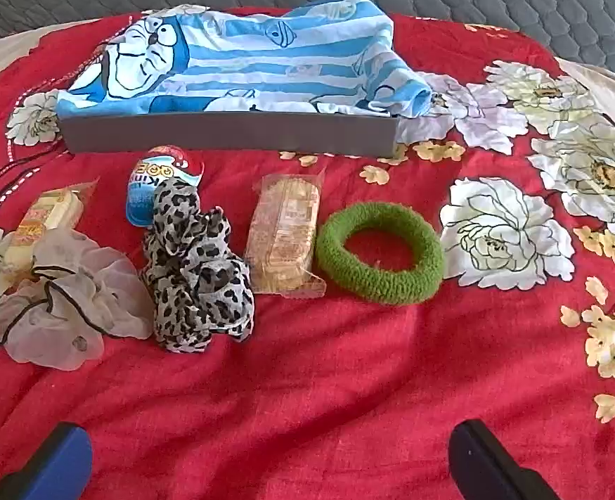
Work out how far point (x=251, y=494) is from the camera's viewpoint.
Around 16.4 cm.

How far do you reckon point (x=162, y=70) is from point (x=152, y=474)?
My estimate is 43.4 cm.

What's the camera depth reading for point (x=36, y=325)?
Estimated at 19.0 cm.

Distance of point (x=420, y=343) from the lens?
Approximately 22.9 cm.

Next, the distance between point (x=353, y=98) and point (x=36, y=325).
I get 33.1 cm.

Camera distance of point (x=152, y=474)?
It's about 17.2 cm away.

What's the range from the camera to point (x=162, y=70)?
The depth is 45.3 cm.

